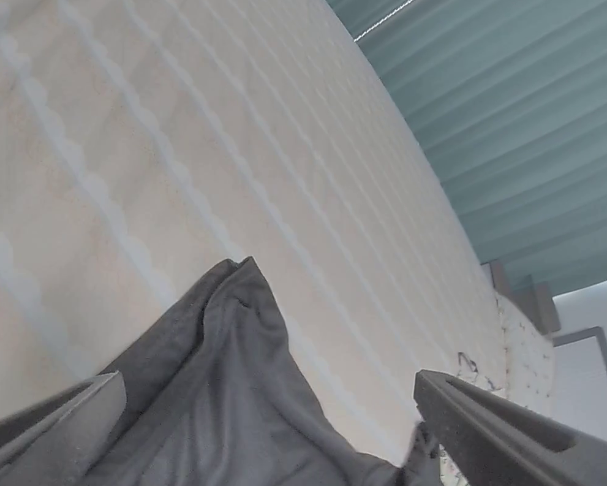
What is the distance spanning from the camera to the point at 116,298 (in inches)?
7.19

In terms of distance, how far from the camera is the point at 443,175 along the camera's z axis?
147.1 centimetres

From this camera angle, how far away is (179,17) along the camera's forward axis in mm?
316

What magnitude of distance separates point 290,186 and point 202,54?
193 millimetres

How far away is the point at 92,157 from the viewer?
194mm

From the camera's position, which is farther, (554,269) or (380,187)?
(554,269)

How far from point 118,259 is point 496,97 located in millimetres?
1513

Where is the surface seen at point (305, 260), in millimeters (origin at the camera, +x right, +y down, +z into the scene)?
(3, 20, 352)

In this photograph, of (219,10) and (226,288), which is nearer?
(226,288)

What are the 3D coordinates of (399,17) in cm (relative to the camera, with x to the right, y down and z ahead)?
(42.6, -93.6, 113.3)

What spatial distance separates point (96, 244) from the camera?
0.182 m

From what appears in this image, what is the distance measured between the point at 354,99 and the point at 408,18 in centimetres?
80.1

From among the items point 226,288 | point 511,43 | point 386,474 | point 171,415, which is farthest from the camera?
point 511,43

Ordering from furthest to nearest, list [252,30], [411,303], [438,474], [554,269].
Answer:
1. [554,269]
2. [411,303]
3. [252,30]
4. [438,474]

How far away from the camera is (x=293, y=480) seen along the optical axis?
234mm

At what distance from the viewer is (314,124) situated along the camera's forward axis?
0.483m

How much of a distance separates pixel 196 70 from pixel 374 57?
4.032 feet

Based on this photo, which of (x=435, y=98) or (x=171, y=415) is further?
(x=435, y=98)

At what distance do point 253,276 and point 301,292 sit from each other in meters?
0.084

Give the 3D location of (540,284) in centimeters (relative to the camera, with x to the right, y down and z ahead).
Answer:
(136.0, 24.7, 160.4)

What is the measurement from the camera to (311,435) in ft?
0.853

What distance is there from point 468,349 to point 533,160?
1032 millimetres

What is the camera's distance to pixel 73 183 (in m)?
0.178
